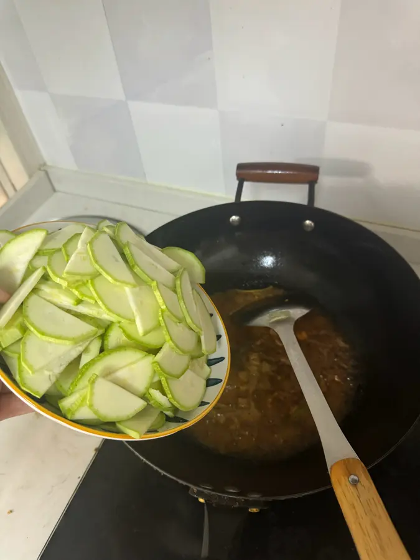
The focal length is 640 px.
Q: From this vantage point, how far off is pixel (378, 126)?
A: 665 mm.
Q: Can you measure pixel (75, 46) to the sliced zucchini at (55, 322)?
A: 371 mm.
Q: What distance separates the sliced zucchini at (55, 322) from the camera?
A: 515 mm.
Q: If I drew a straight line from pixel (378, 126) to pixel (224, 0), how long would it be?
A: 200 mm.
Q: From where the camera sits, does pixel (74, 61) lie nearer than pixel (224, 0)? Return a boolean.
A: False
